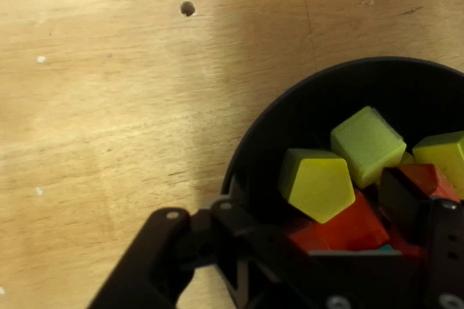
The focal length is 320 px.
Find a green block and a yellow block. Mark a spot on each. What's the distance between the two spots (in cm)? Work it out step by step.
Green block: at (368, 144), depth: about 17.2 cm
Yellow block: at (448, 150), depth: about 17.4 cm
Gap across the image: about 4.5 cm
Depth gap = 17.4 - 17.2 = 0.2 cm
Total distance = sqrt(gap across the image^2 + depth gap^2) = sqrt(4.5^2 + 0.2^2) = 4.5 cm
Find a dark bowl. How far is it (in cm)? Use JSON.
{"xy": [429, 100], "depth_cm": 17.8}
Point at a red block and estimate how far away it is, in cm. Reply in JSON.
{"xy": [424, 174], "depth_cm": 17.1}
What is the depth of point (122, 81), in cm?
21.3
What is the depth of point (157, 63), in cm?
21.3
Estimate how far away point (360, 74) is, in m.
0.163
